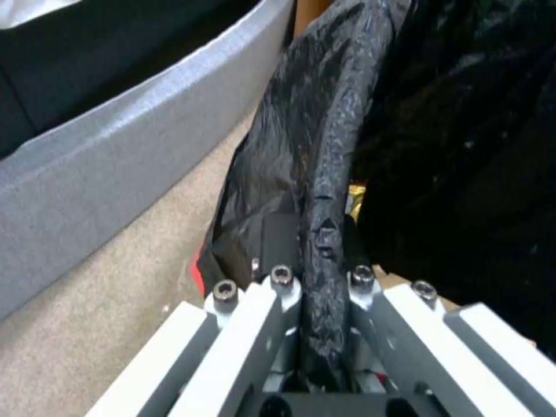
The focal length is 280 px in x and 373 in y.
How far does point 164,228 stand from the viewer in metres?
0.56

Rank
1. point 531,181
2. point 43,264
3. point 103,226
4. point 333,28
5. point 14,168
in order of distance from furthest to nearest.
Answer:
1. point 103,226
2. point 43,264
3. point 14,168
4. point 531,181
5. point 333,28

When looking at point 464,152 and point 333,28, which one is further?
point 464,152

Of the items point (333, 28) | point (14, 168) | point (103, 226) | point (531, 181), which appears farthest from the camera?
point (103, 226)

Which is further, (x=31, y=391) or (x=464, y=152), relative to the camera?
(x=31, y=391)

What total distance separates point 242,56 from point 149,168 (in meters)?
0.27

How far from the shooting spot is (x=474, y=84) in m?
0.17

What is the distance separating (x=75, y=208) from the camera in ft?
1.45

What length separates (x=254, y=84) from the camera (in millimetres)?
731

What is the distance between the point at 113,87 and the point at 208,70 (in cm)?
17.4

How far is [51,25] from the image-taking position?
341 mm

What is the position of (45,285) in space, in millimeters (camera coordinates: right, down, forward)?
(-385, 95, 460)

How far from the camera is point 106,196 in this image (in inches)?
18.70

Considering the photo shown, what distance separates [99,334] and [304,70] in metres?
0.47

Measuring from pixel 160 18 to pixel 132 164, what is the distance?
0.626 ft

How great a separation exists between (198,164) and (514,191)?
573 mm

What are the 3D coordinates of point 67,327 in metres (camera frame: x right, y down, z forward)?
(-0.336, 0.142, 0.444)

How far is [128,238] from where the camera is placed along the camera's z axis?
1.755ft

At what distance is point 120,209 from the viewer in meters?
0.51

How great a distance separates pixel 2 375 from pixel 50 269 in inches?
4.73

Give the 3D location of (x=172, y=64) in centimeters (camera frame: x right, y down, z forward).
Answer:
(-19.3, -19.7, 51.4)

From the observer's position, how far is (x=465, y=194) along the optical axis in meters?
0.22

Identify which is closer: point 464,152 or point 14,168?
point 464,152
